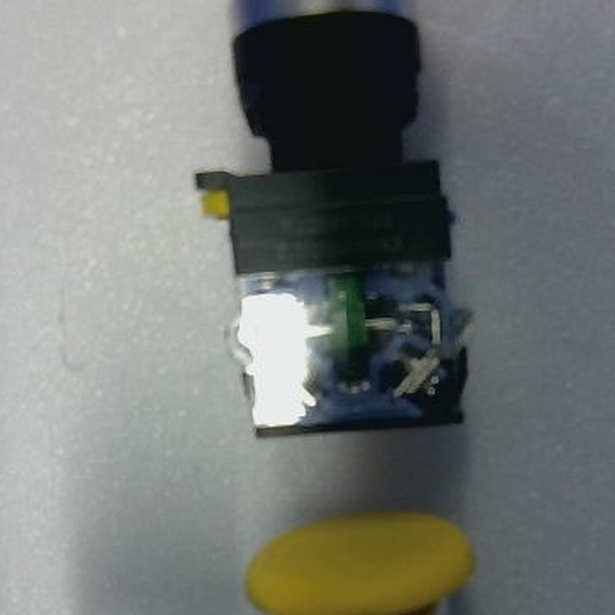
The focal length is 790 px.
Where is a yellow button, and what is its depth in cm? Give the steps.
Location: (369, 568)
Opposite edges: (248, 583), (473, 554)
Size in the image = sqrt((473 - 248)^2 + (583 - 554)^2) = 227 px
Actual size: about 3.9 cm
Depth = focal length * actual size / size in the image = 790 * 3.9 / 227 = 13.6 cm
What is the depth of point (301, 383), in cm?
12.1
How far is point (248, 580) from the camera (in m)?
0.13
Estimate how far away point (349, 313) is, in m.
0.12
